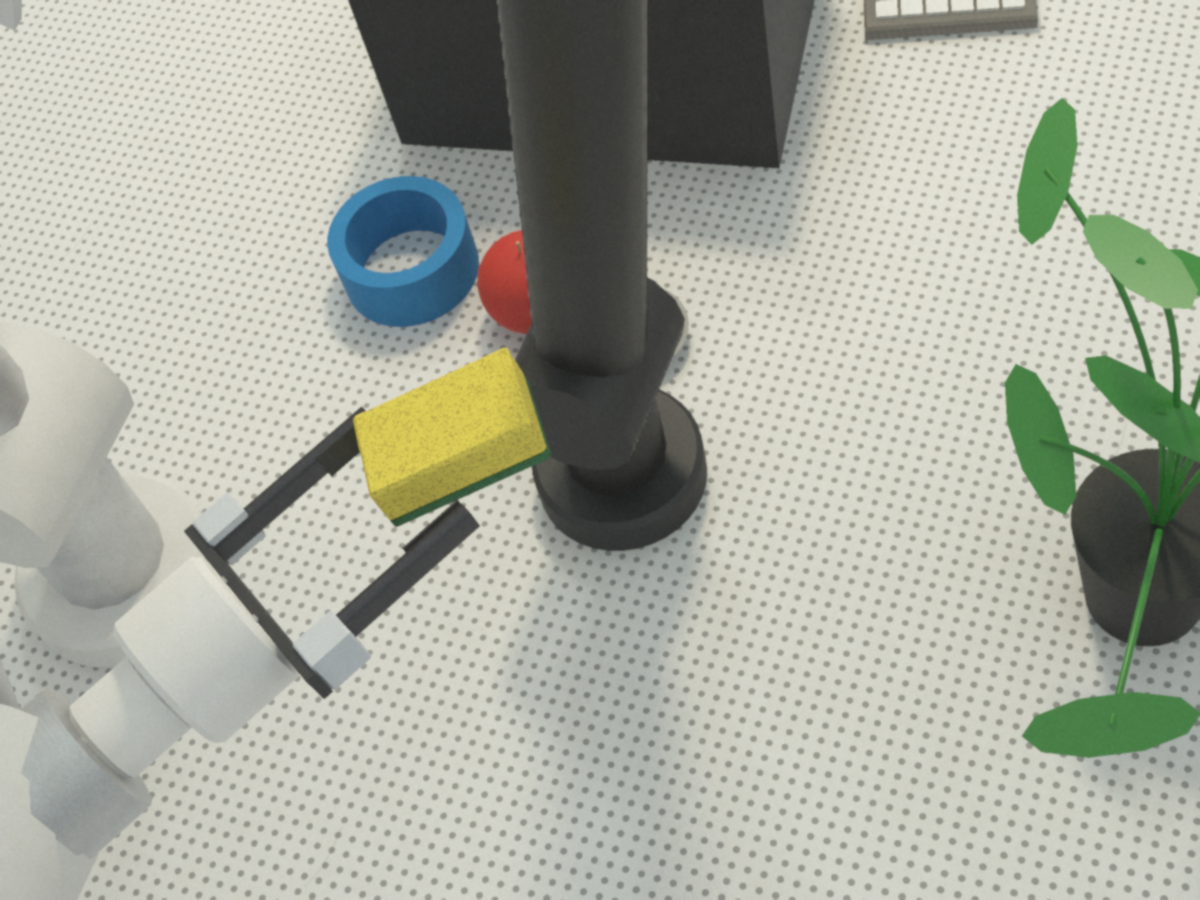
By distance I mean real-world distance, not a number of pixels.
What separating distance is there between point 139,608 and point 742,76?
59.4 centimetres

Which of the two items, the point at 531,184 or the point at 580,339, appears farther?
the point at 580,339

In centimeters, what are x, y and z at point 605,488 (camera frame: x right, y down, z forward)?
(0.4, 2.5, 109.8)

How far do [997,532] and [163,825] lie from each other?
1.826 ft

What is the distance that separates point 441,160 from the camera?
1.329m

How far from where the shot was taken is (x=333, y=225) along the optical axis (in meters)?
1.246

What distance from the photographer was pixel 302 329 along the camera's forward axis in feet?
4.140

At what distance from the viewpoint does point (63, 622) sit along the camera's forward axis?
1.119 metres

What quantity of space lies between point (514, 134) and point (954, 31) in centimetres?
59.7

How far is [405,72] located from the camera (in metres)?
1.270

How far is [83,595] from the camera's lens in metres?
1.103

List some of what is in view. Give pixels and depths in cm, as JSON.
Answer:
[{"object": "sponge", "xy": [450, 438], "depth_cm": 85.2}]

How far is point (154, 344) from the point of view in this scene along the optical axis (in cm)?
127.6

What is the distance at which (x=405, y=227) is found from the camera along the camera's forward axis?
1291 mm

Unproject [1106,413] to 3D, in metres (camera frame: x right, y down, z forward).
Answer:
(0.332, -0.024, 1.121)

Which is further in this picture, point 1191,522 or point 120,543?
point 120,543

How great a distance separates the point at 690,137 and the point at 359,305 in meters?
0.273

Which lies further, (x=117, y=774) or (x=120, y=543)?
(x=120, y=543)
